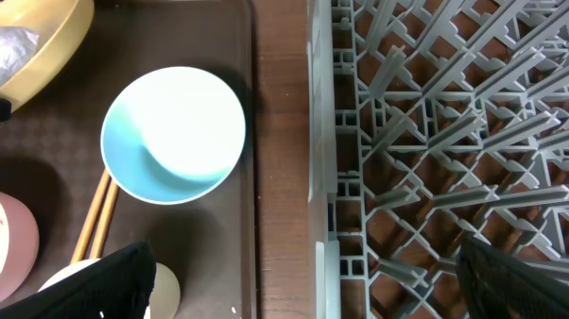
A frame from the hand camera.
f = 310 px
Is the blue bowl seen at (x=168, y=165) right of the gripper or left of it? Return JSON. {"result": "left"}
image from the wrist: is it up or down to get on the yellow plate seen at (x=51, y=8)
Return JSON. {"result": "up"}
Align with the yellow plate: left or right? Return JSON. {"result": "left"}
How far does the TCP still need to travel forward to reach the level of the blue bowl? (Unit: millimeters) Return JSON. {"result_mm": 185}
